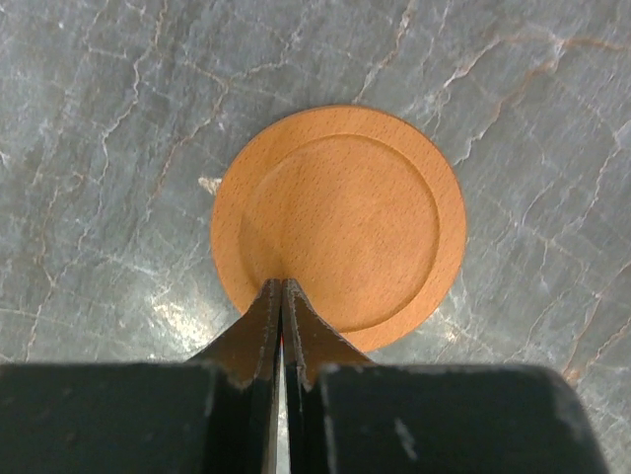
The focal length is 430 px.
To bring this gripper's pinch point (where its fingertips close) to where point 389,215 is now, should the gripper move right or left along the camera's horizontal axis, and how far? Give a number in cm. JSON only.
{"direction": "right", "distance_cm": 3.8}

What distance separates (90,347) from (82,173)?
67 mm

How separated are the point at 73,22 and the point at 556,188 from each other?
0.584 feet

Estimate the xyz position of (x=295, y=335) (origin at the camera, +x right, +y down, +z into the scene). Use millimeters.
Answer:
(-5, 21, 93)

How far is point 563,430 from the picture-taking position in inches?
1.27

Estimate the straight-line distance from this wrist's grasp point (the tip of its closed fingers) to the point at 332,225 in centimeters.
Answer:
2.8

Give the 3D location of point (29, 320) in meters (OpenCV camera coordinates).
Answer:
(-0.110, 0.032, 0.155)

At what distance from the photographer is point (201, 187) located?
150mm

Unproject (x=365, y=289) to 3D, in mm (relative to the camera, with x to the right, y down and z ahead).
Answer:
(18, 19, 158)

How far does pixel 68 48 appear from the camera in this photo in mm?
138

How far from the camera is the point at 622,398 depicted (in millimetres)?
180

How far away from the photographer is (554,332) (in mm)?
172

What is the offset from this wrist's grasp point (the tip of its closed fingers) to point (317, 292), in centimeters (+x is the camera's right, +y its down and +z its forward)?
(1.2, 0.3, 0.9)

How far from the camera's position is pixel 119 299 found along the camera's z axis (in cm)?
15.6

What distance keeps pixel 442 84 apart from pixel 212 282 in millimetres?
108

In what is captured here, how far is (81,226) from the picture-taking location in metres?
0.15

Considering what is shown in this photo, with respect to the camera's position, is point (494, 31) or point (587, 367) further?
point (587, 367)

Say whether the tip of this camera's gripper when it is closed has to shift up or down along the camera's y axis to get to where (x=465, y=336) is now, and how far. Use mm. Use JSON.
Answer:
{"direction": "down", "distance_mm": 21}

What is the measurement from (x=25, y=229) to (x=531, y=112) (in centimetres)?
18.6

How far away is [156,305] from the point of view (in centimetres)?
15.8

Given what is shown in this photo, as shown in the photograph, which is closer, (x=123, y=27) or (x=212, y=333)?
(x=123, y=27)

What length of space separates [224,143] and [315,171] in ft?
0.11

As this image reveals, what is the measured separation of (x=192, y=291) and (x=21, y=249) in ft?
0.21

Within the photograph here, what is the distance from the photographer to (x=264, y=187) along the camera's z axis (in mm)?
149

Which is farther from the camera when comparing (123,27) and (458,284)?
(458,284)
